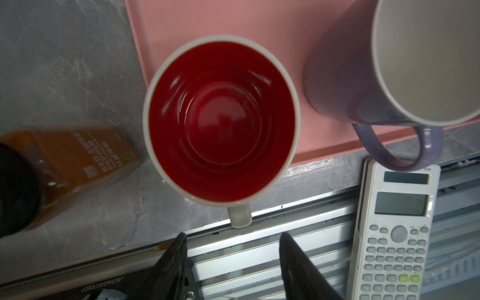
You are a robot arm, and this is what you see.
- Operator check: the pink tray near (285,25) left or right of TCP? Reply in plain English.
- The lateral correction needed for the pink tray near (285,25) is to the right.
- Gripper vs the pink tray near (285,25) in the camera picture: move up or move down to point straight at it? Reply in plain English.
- In the gripper's camera frame, the direction toward the pink tray near (285,25) is up.
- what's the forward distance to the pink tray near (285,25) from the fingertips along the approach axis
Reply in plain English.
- Measured along the approach axis, the fingertips are short of the pink tray near (285,25) by 5.2 in.
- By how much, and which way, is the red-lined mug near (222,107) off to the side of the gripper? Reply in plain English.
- The arm's lateral step to align the jaws with the red-lined mug near (222,107) is 0.3 in to the left.
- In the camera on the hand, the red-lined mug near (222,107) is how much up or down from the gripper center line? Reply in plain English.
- In the end effector frame, the vertical misalignment between the approach axis and the red-lined mug near (222,107) is 1.8 in up.
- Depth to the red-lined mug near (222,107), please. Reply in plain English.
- The depth of the red-lined mug near (222,107) is 6.3 in.
